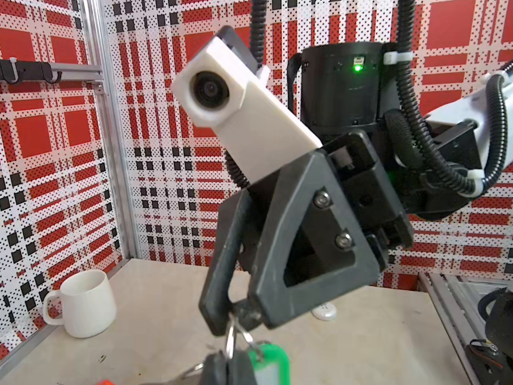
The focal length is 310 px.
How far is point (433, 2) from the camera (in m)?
0.537
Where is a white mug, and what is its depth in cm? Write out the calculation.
Location: (85, 303)
Edge pixels: (43, 318), (113, 295)
Apparent size = sqrt((113 - 43)^2 + (318 - 295)^2) = 74 px
Real size: about 14.2 cm
Depth = focal length * real size / apparent size = 310 * 14.2 / 74 = 59.5 cm
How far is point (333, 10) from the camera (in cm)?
58.5
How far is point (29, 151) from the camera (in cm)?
60.3
